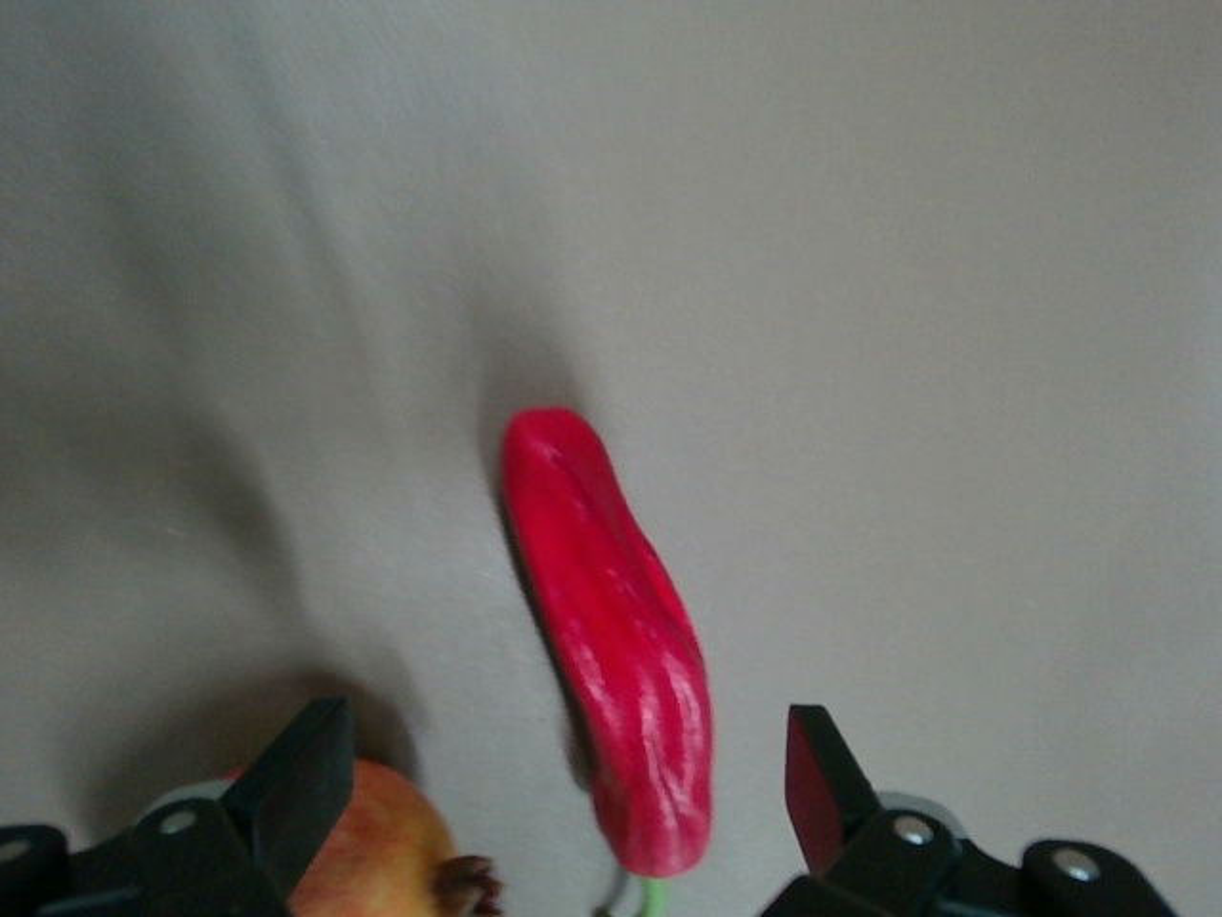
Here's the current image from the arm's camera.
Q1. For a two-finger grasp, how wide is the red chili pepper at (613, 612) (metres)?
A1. The red chili pepper at (613, 612): about 0.035 m.

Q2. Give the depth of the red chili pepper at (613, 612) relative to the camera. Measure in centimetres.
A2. Somewhere near 18.2 cm.

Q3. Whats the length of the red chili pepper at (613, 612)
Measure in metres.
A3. 0.130 m or so.

